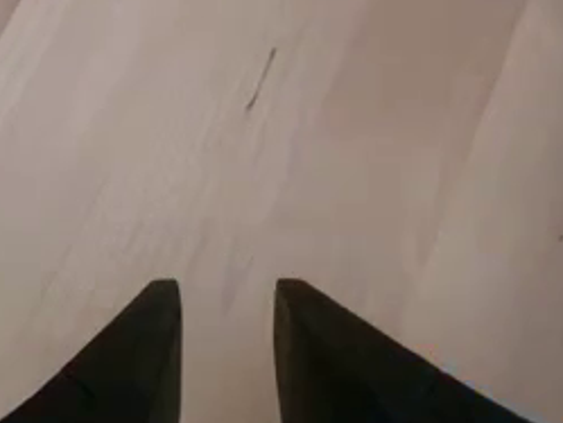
(1) Which sits further from the lens, the spot at pixel (322,259) or the spot at pixel (380,340)?
Solution: spot at pixel (322,259)
(2) What is the depth value of the spot at pixel (68,116), in inches? Leave out the unit.
Solution: 8.0
(3) The spot at pixel (66,202) is how far from the camera, in inches? Leave out the unit.
Solution: 7.8
(4) how far is the spot at pixel (514,304) from the spot at pixel (322,259) in real life
(in inches) Leave out the unit.
Solution: 2.3
